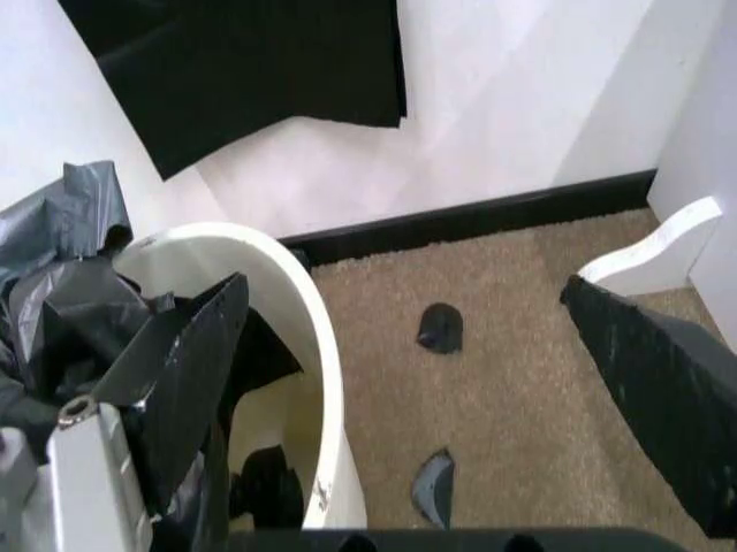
1. I wonder if the spot at x=545, y=490 is further away from the camera than the spot at x=99, y=461. Yes or no?
Yes.
2. Say how far the spot at x=519, y=125 is from the spot at x=523, y=343. Use cm. A rough figure will do. Number only.
22
3. Looking at this photo, what's the depth of the spot at x=693, y=243? Use cm. A rough figure will do. Number only.
45
4. Say the depth of the spot at x=519, y=125. Use cm. A rough figure will do. Number only.
48
